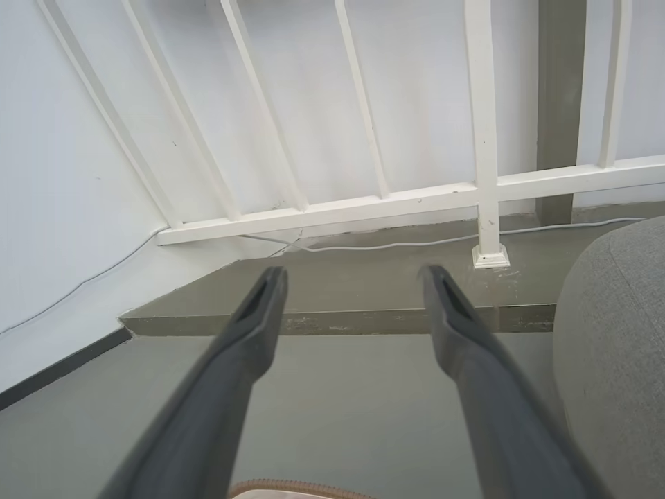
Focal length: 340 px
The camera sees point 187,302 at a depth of 0.964 m.
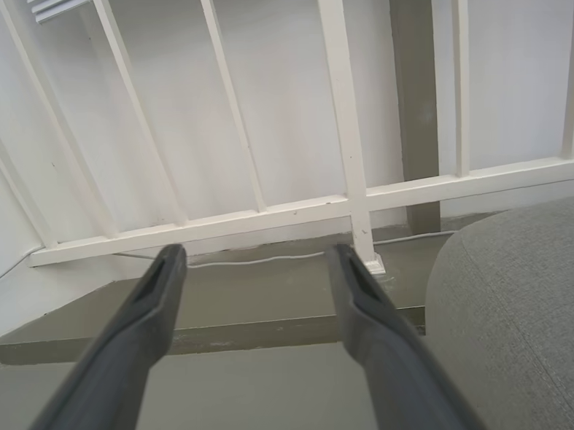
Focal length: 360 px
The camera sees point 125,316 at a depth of 0.076 m.
